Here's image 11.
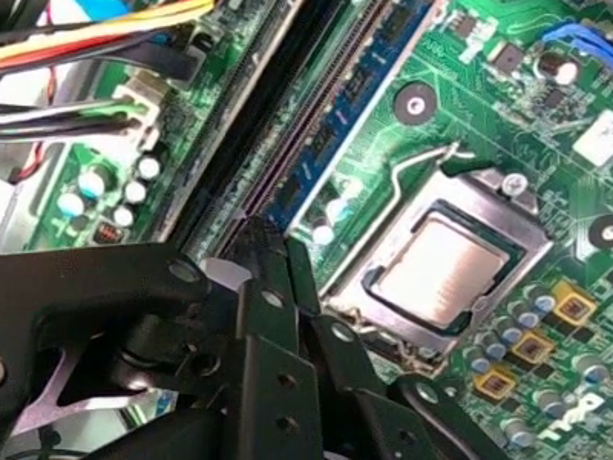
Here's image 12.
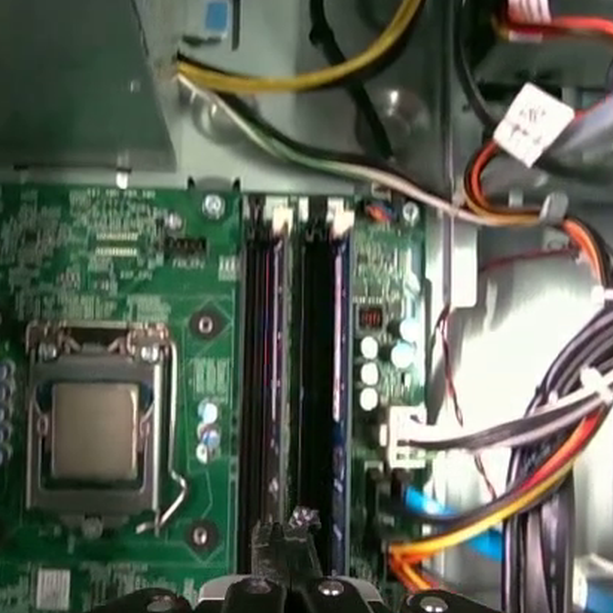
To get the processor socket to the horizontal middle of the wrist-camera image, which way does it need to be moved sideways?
right
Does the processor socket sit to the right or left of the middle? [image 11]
right
